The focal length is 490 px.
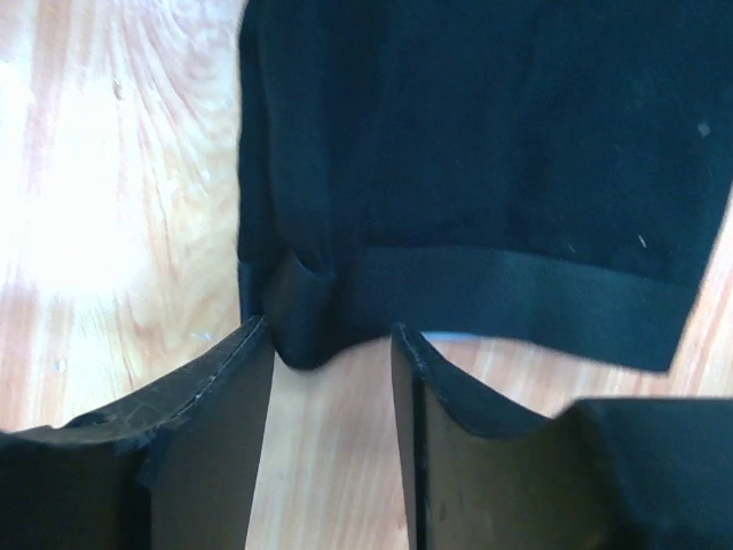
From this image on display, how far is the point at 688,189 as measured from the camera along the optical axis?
182mm

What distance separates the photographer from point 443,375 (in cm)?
9.8

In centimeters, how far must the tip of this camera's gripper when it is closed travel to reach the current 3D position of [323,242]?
2.7

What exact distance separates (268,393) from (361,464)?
53mm

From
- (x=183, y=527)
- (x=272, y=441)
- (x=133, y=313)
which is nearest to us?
(x=183, y=527)

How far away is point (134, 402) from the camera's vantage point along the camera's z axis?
0.08 m

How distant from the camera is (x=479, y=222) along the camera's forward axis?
16.8 cm

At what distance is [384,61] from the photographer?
14.6 centimetres

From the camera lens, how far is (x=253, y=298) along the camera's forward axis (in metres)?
0.15

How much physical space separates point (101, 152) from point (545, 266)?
14.6 centimetres

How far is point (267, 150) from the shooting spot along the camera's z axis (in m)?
0.14

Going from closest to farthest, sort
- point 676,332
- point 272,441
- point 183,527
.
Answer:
point 183,527 → point 272,441 → point 676,332

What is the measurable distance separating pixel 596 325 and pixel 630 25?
10.4cm

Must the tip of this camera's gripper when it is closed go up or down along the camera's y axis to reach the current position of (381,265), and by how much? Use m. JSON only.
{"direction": "up", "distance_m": 0.020}

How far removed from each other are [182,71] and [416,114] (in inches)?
2.72

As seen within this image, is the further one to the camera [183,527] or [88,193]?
[88,193]

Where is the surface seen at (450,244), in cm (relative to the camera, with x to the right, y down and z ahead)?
(2.8, -1.0, 16.7)

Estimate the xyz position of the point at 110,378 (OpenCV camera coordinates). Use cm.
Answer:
(-7.7, 3.1, 14.5)

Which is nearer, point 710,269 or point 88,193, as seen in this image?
point 88,193

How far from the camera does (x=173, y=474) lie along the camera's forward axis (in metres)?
0.07

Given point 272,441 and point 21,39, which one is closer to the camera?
point 21,39

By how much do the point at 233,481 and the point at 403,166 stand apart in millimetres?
102

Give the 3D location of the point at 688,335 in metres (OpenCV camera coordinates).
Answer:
(0.138, 0.026, 0.213)

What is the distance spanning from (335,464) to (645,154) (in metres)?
0.16

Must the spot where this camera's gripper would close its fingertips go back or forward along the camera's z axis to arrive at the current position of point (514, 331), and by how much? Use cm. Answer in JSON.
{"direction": "forward", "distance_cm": 3.2}

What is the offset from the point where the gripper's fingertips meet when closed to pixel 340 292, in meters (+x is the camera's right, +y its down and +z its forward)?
(0.003, -0.011, 0.008)

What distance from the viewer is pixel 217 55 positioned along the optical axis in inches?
5.24
